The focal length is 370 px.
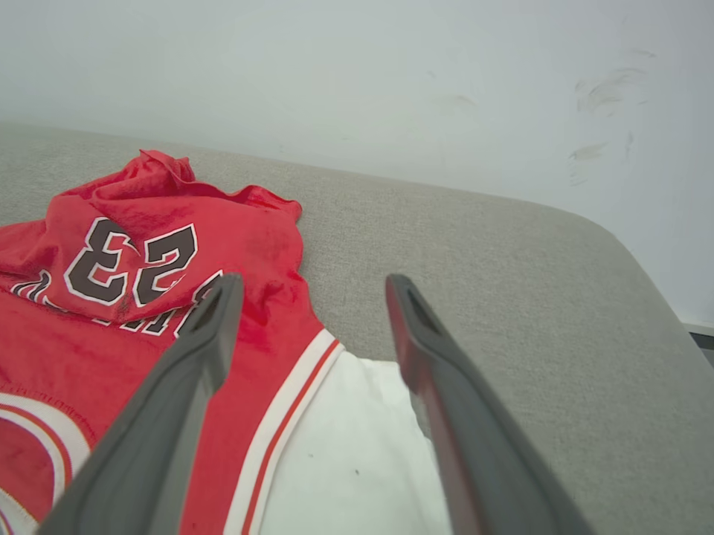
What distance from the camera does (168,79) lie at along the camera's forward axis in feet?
1.84

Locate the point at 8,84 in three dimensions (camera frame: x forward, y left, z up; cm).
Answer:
(57.4, 64.5, 34.3)

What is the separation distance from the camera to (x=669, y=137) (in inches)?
22.44

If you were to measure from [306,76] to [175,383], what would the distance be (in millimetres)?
576

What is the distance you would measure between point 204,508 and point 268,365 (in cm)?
8.4

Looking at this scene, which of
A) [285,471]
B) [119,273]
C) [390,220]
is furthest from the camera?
[390,220]

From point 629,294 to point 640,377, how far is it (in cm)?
11.1

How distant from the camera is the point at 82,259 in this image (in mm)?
242

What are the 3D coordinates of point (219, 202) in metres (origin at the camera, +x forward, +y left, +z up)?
(0.302, 0.118, 0.057)

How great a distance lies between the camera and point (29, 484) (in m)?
0.16

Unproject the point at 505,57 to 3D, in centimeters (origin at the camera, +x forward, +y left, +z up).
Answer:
(51.9, -20.4, 29.0)

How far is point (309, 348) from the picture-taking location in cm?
23.9

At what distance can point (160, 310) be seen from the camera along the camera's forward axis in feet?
0.78

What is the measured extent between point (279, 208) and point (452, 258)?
0.571 feet

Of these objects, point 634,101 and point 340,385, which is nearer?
point 340,385

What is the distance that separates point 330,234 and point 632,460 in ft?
0.91

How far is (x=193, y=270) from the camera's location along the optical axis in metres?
0.26

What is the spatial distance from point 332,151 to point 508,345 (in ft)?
1.47

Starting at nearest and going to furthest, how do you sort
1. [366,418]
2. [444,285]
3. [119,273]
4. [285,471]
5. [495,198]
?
[285,471] < [366,418] < [119,273] < [444,285] < [495,198]

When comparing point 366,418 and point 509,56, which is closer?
point 366,418

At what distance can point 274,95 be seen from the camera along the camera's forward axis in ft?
1.87

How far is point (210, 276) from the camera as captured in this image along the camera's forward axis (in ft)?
0.80

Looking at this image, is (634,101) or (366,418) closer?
(366,418)
